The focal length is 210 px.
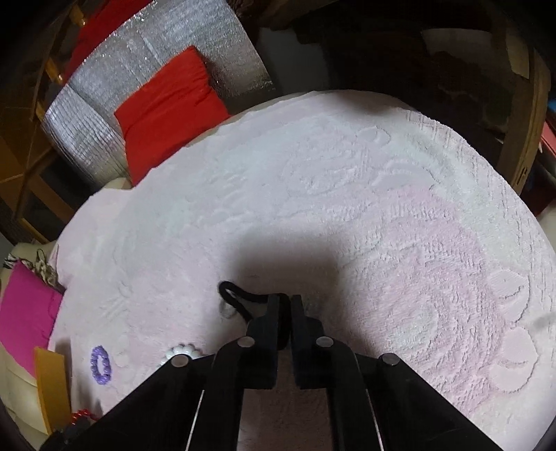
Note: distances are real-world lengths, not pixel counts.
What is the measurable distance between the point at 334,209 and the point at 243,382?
132 millimetres

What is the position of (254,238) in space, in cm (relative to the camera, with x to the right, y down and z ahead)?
(-2.1, -0.4, 17.2)

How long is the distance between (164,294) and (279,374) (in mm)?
133

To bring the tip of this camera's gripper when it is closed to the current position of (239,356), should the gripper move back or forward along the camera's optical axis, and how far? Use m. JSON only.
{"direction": "back", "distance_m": 0.056}

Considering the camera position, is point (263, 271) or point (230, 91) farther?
point (230, 91)

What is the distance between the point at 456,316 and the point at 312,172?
167 mm

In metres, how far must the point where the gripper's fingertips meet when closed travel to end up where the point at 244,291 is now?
0.03

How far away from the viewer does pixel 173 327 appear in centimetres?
15.5

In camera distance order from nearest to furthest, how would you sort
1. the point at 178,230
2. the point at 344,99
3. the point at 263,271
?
the point at 263,271 < the point at 178,230 < the point at 344,99

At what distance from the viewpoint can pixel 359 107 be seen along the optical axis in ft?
0.79

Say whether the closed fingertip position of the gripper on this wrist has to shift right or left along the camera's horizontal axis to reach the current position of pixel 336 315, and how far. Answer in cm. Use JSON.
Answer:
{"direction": "right", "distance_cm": 3.1}

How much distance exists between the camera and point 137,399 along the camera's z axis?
0.04 metres

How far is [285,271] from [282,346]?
0.167 ft

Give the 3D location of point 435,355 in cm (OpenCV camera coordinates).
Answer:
(8.4, 6.0, 8.1)

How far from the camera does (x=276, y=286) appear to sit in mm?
142

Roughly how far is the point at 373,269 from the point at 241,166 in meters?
0.20

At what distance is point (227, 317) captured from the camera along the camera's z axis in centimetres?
14.3

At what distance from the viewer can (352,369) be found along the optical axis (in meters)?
0.06

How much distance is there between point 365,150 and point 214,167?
0.20 m

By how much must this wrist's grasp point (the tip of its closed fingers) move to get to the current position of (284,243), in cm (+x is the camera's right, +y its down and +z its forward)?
(0.1, -3.7, 2.9)

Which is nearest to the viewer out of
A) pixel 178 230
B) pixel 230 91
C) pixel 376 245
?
pixel 376 245

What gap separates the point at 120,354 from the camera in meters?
0.16

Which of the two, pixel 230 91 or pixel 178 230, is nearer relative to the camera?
pixel 178 230

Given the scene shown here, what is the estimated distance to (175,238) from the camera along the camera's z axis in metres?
0.22

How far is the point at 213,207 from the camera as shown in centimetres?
21.9

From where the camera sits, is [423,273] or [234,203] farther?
[234,203]

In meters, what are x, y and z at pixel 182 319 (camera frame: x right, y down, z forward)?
(-0.082, 0.063, 0.156)
